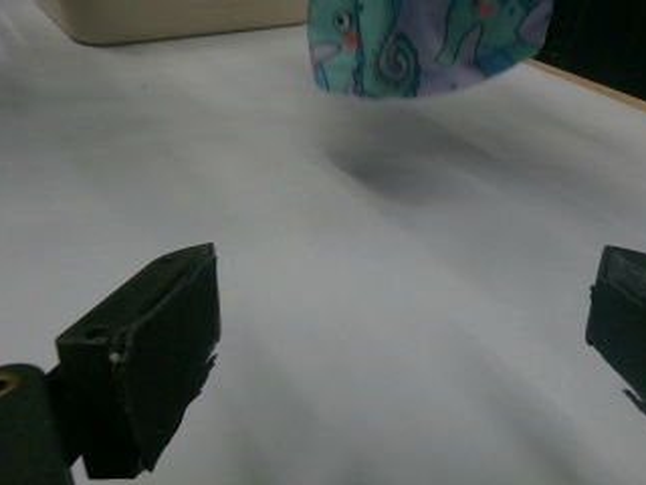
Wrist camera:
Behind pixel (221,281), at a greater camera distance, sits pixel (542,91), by 20.0 centimeters.
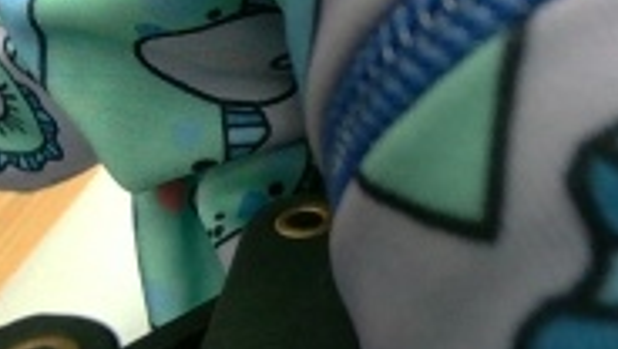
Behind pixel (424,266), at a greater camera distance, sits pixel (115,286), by 40.0 centimeters.
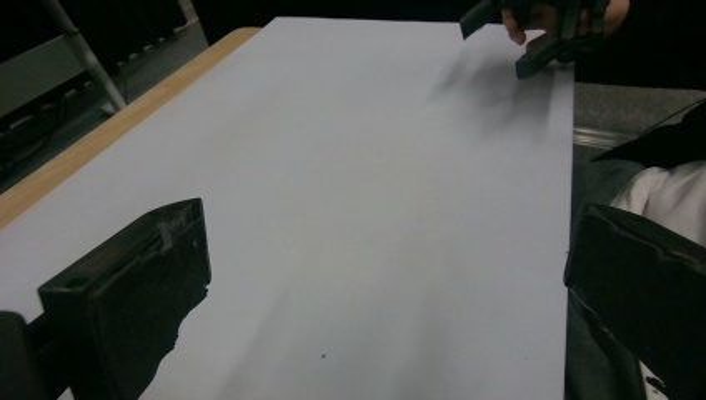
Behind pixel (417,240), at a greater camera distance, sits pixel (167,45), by 202.4 centimeters.
